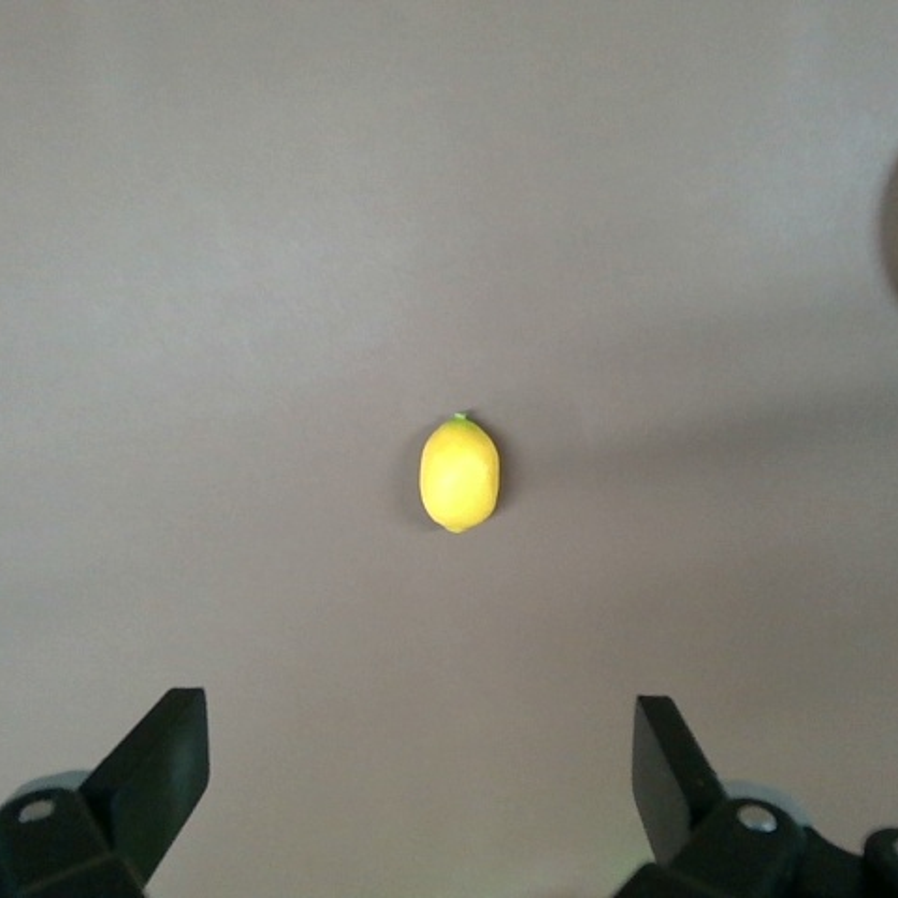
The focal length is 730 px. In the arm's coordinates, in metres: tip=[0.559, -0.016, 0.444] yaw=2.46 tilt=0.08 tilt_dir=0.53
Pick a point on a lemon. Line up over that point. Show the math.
Lemon: at (459, 459)
Going straight down, the gripper lands at: (468, 456)
Gap right in the picture ≈ -0.007 m
Gap up in the picture ≈ -0.002 m
Picture right, in the arm's axes = (cos(yaw), sin(yaw)) = (cos(2.46), sin(2.46)) = (-0.777, 0.630)
Picture up, in the arm's axes = (-sin(yaw), cos(yaw)) = (-0.630, -0.777)
Move = gap right × picture right + gap up × picture up = -0.007 × (-0.777, 0.630) + (-0.002) × (-0.630, -0.777) = (0.007, -0.003) m
New position = tip + move = (0.559, -0.016) + (0.007, -0.003) = (0.566, -0.019) m
Length of the move = √(0.007² + (-0.003)²) = 0.008 m
Lined up before the move (within 0.02 m)? 0.008 < 0.02, so yes
